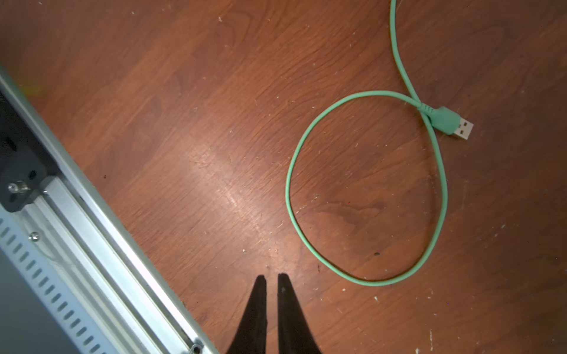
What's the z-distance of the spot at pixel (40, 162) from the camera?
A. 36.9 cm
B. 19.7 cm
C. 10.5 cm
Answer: B.
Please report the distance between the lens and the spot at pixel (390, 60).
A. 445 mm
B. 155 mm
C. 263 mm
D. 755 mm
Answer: B.
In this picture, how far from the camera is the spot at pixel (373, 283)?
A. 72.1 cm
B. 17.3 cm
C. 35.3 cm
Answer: B.
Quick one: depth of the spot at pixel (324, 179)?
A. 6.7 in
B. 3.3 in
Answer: A.
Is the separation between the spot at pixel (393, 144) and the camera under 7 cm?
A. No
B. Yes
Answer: A.
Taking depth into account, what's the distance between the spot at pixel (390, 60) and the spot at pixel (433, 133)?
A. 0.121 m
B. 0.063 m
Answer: B.
